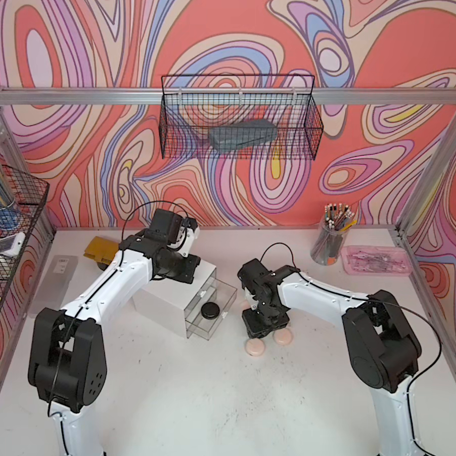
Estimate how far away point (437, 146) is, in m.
1.04
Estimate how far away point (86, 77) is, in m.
0.90
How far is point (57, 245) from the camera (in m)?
1.22
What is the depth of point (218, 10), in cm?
79.8
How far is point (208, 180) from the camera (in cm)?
113.0
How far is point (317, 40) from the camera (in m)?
0.85
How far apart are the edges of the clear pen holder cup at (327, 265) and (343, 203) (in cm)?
19.1
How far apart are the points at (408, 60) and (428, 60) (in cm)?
4.8
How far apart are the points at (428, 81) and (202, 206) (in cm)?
68.3
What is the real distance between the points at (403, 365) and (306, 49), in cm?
72.0
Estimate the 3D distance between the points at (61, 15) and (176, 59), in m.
0.26
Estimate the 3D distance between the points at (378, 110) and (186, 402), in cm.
88.5
